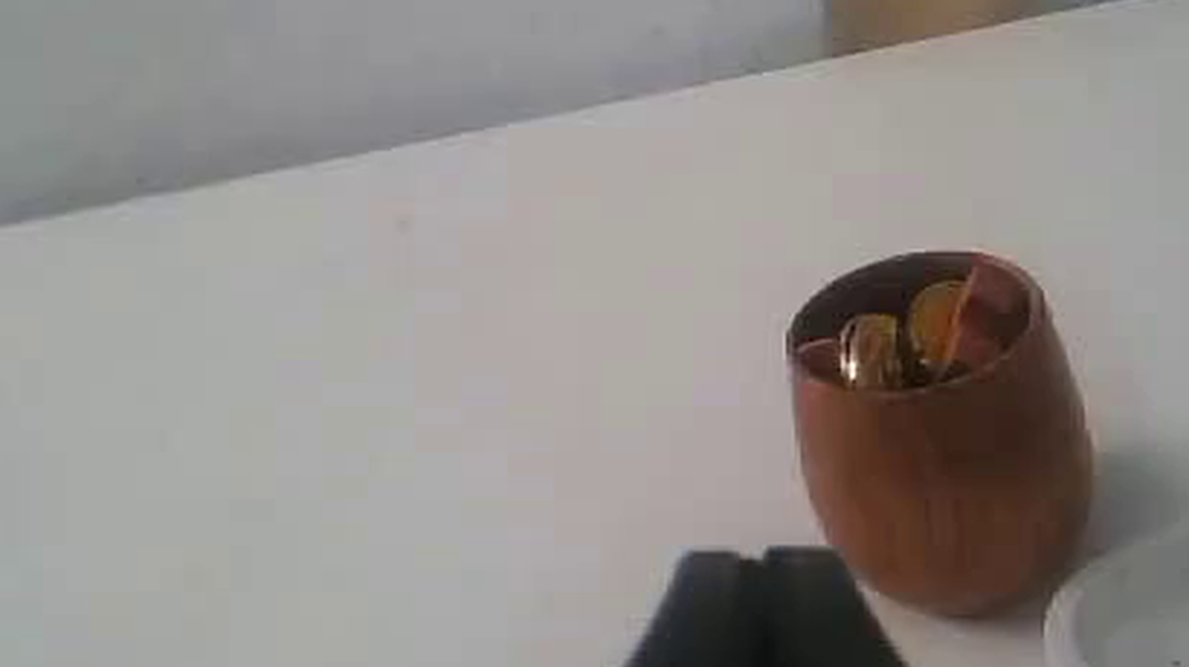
To look directly at the brown wooden cup at (938, 433), should a person facing the camera head-on turn left or right?
Answer:
Left.
To push the brown wooden cup at (938, 433) off the nearer of the photo's left and right edges, which side of it do I poke, left or right?
Answer:
Left.
